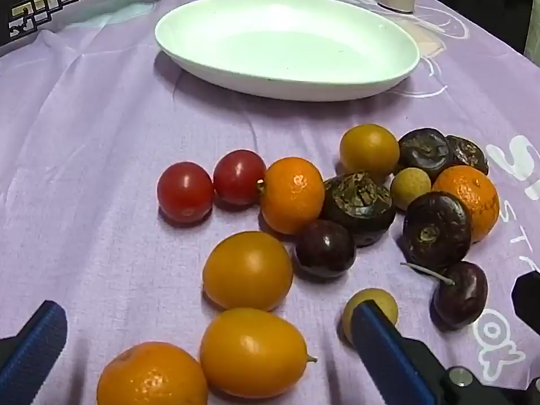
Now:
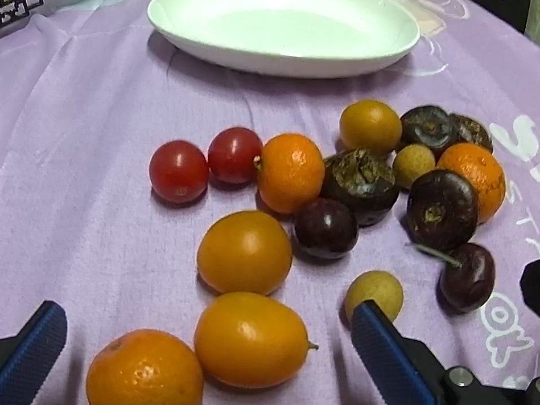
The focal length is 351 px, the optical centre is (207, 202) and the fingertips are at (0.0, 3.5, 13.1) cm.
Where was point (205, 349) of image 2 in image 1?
[209, 361]
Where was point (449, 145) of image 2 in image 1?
[445, 167]
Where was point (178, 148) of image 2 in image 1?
[186, 170]
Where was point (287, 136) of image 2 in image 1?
[289, 160]
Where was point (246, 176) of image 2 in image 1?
[250, 198]
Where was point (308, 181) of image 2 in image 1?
[309, 203]
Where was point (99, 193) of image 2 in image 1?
[108, 211]
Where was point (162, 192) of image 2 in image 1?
[169, 212]
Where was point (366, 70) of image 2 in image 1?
[366, 94]
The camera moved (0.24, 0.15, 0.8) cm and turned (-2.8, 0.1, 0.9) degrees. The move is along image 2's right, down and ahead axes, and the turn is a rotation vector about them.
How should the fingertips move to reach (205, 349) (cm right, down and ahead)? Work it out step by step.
In image 1: (209, 361)
Lens distortion: too large to triangulate
Depth by eye ≈ 10.9 cm
Right of the camera ≈ -0.1 cm
Down from the camera ≈ 4.9 cm
Offset = (right, down, depth) - fingertips = (-0.1, 4.9, 10.9) - (0.0, 3.5, 13.1) = (-0.1, 1.4, -2.2) cm
Between the fingers? yes
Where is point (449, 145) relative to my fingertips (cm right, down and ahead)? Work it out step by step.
In image 1: (445, 167)
Lens distortion: too large to triangulate
Depth by eye ≈ 16.9 cm
Right of the camera ≈ 14.3 cm
Down from the camera ≈ -3.4 cm
Offset = (right, down, depth) - fingertips = (14.3, -3.4, 16.9) - (0.0, 3.5, 13.1) = (14.3, -6.9, 3.8) cm
Between the fingers? no
